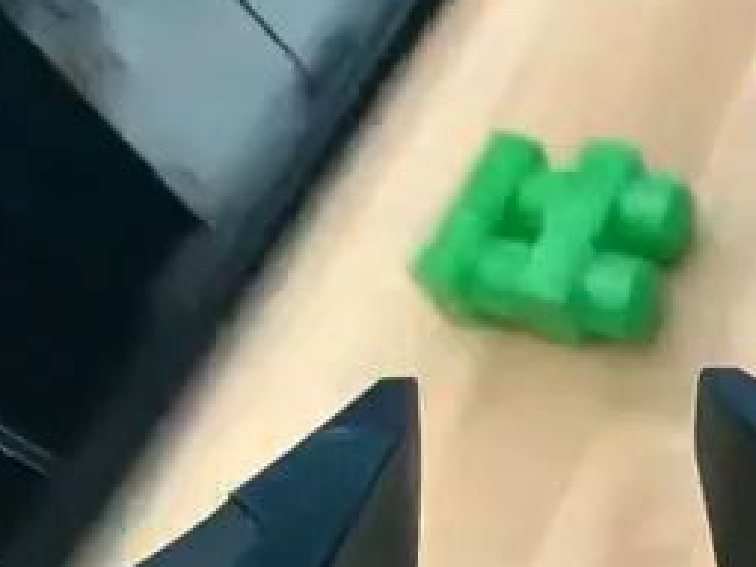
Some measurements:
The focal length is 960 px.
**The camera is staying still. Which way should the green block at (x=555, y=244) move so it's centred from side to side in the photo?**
Left.

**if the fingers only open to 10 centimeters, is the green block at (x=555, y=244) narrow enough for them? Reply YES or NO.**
YES.

